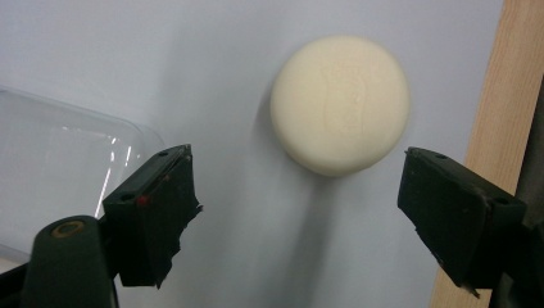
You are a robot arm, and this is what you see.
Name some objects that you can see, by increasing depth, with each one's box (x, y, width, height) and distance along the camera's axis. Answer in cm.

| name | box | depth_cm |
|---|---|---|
| cream round soap | [271, 36, 138, 140] | 12.2 |
| clear plastic container | [0, 89, 164, 183] | 17.5 |

